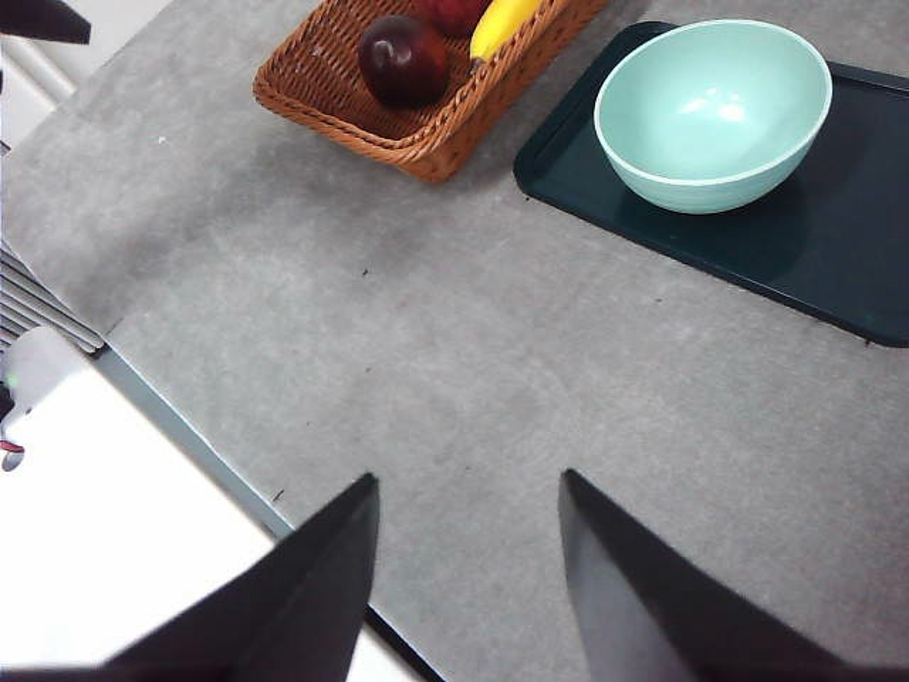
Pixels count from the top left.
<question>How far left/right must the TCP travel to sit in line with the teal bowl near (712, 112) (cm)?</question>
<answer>About 15.3 cm right.</answer>
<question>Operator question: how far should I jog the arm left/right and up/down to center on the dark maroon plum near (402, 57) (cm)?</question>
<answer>I'd say 4.5 cm left and 9.4 cm up.</answer>
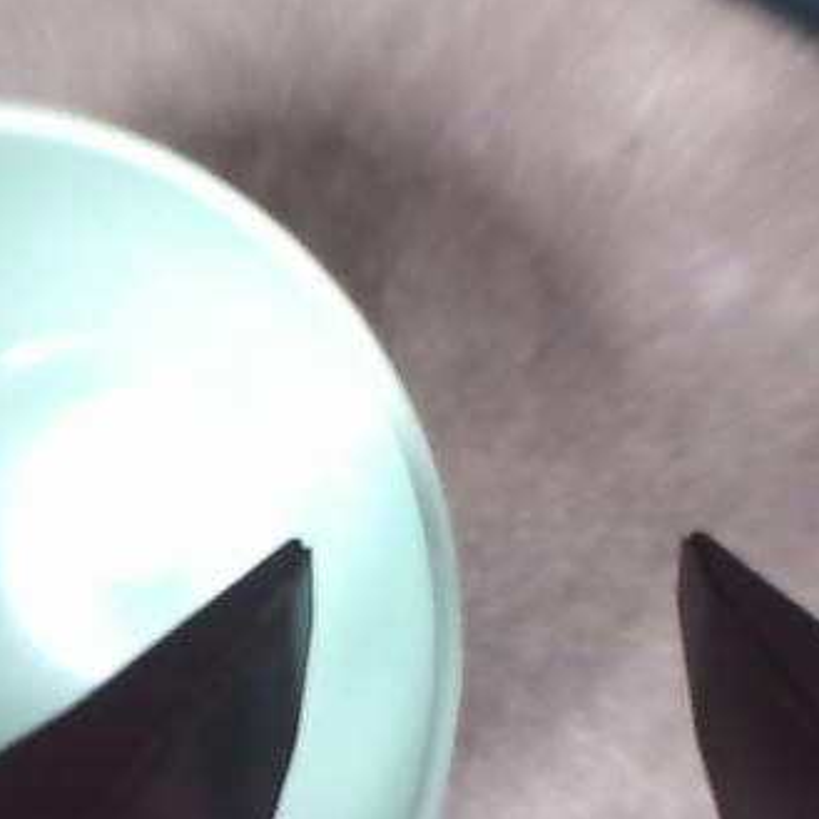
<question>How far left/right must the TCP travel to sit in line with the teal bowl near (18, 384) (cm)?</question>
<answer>About 7.4 cm left.</answer>
